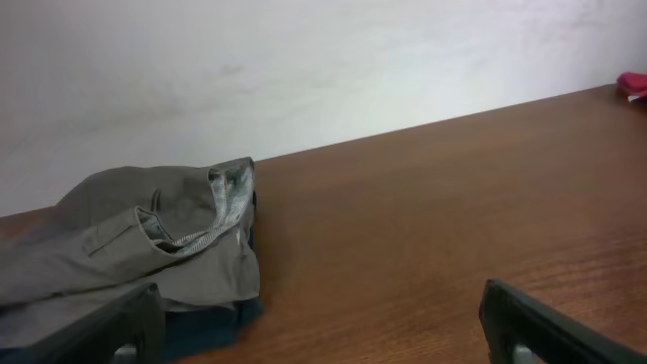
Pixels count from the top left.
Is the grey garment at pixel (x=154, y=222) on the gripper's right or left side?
left

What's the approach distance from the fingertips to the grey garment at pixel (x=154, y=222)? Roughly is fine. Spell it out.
seven inches

